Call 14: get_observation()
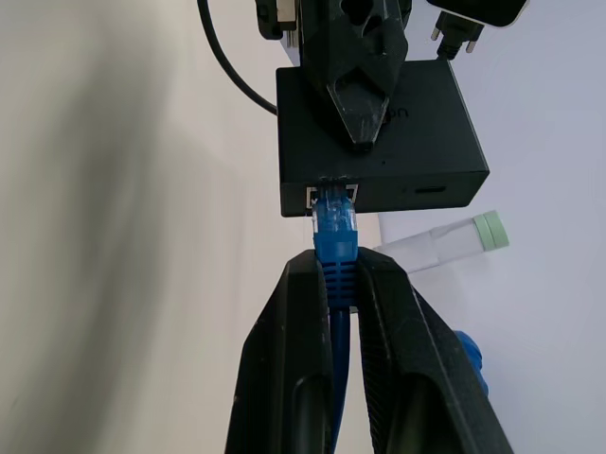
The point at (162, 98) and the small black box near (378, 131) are 21.4 centimeters apart.
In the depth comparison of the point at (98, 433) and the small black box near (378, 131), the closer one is the small black box near (378, 131).
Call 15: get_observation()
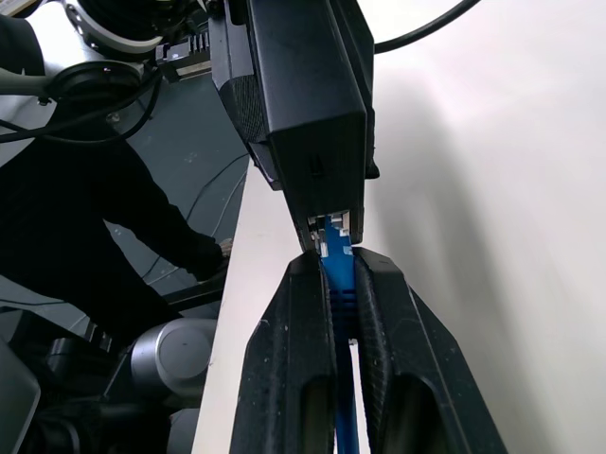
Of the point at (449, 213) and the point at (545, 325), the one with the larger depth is the point at (449, 213).
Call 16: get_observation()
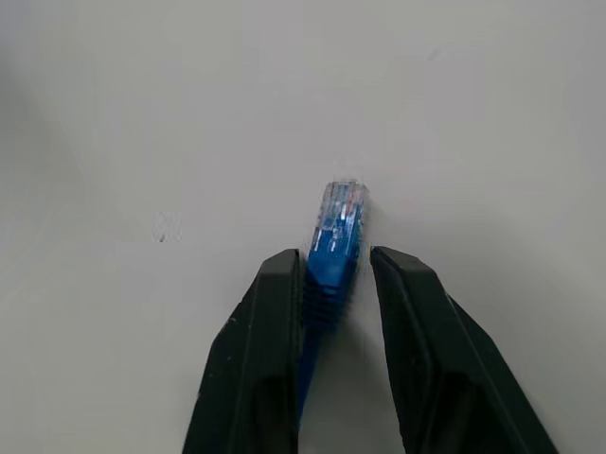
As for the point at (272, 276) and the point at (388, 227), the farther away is the point at (388, 227).
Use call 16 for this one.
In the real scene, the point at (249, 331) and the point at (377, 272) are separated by 3.5 centimeters, point to point.
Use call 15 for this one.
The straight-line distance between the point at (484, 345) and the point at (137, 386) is 35.4 centimeters.
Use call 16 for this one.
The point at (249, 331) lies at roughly 6.6 centimeters from the camera.
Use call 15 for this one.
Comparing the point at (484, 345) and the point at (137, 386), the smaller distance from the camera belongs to the point at (484, 345).
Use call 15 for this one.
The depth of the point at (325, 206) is 9.0 centimeters.
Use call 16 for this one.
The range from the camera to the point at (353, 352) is 9.6 centimeters.
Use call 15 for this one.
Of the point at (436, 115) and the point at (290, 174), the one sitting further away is the point at (436, 115).
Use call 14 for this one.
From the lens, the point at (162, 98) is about 26.7 centimeters away.
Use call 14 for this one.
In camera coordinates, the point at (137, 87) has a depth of 24.5 centimeters.
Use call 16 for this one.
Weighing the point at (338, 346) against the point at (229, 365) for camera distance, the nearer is the point at (229, 365).
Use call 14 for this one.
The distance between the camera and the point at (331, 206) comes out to 9.5 centimeters.
